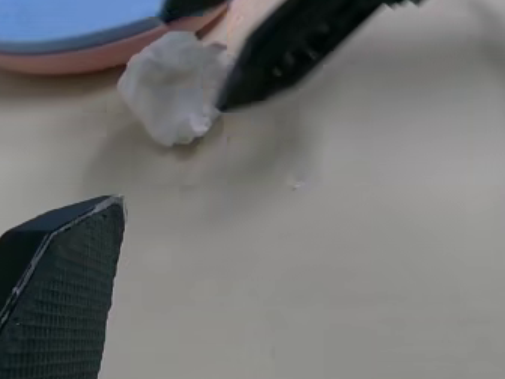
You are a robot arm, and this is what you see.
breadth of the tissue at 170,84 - 2 inches.
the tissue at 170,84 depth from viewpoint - 11 inches.
